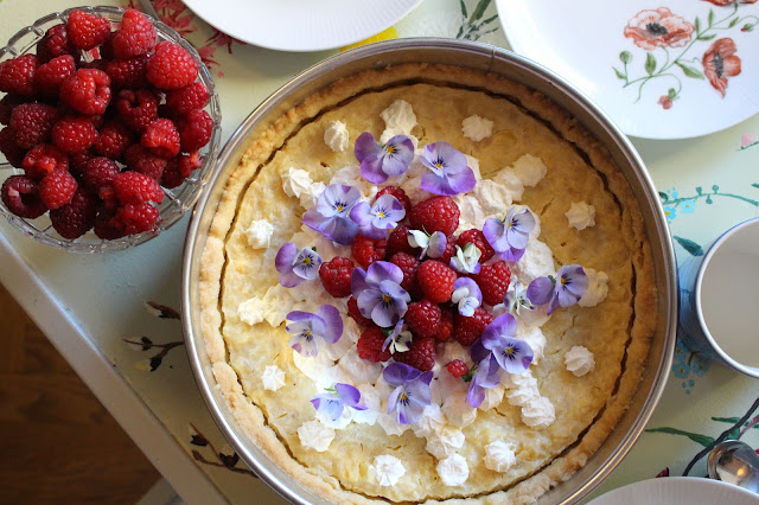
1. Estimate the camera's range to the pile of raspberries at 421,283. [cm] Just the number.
53.8
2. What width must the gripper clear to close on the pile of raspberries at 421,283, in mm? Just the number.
106
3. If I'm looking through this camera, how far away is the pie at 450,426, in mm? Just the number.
547
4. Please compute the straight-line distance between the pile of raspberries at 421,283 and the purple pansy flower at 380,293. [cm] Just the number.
2.3
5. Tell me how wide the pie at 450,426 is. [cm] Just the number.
24.2
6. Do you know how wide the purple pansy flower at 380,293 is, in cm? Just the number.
3.3
